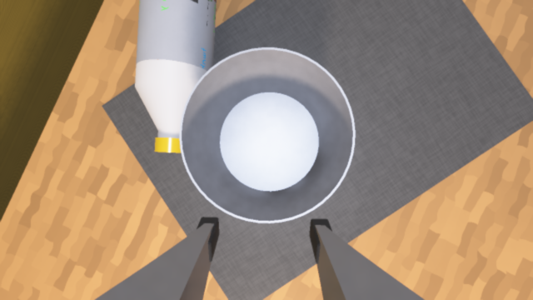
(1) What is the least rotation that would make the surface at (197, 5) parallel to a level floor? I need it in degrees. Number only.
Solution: 48
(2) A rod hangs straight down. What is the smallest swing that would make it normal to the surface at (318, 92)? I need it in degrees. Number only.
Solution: 86
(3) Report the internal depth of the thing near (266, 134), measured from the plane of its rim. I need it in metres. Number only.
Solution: 0.093
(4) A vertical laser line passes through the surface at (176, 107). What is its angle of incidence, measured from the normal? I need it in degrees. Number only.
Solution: 39
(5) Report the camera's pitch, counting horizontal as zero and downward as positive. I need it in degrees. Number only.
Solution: 88
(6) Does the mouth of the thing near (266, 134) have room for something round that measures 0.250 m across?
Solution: no
